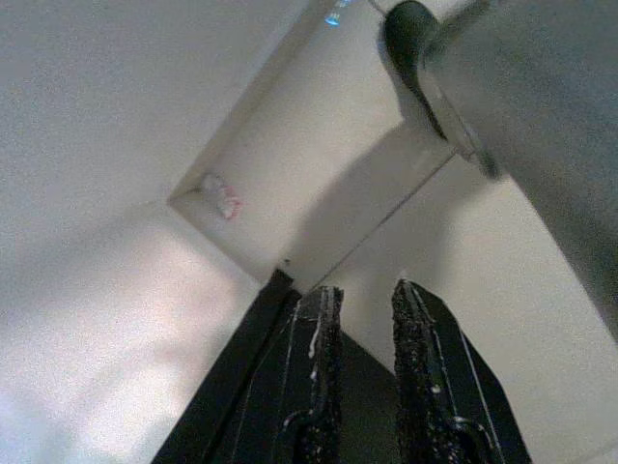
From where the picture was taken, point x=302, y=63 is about 21.6 in away.
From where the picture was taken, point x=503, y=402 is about 2.7 in away.
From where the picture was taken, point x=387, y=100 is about 21.6 in away.
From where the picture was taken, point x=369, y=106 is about 21.9 in away.
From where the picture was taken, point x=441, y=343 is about 3.1 in away.
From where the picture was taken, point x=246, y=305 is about 23.1 in away.
